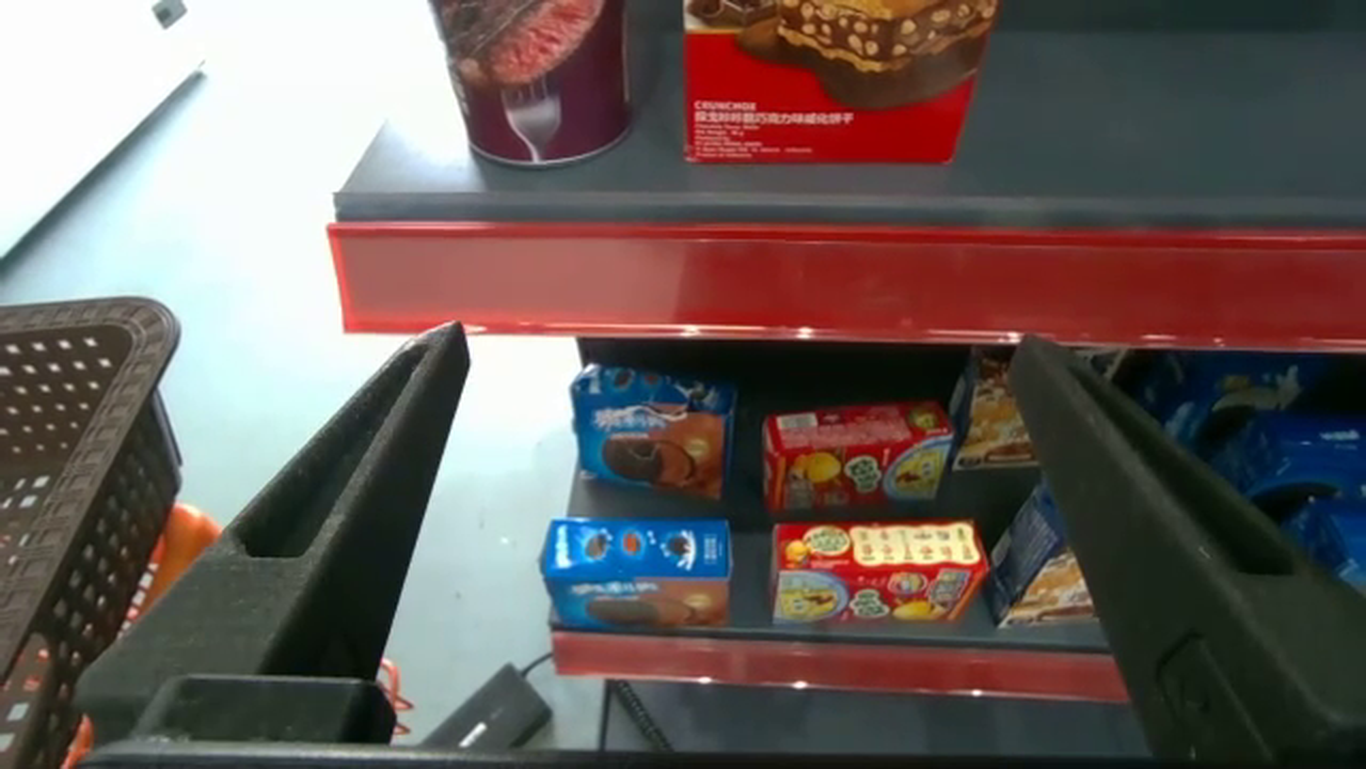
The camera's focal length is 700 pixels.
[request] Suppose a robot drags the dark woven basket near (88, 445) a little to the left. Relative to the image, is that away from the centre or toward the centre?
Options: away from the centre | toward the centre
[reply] away from the centre
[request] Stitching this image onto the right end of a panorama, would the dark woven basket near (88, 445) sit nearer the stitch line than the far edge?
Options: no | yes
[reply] yes
